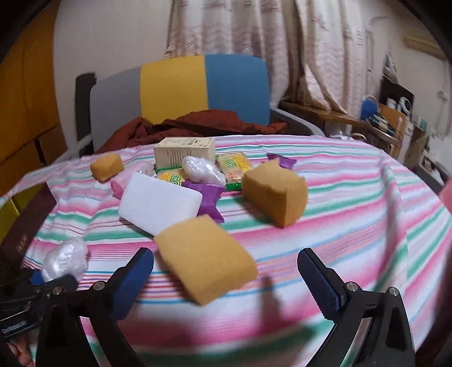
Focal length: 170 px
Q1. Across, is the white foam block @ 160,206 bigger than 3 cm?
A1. Yes

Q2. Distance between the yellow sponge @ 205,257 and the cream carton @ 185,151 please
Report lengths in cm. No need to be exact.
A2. Around 19 cm

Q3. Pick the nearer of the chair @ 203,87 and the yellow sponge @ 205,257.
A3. The yellow sponge

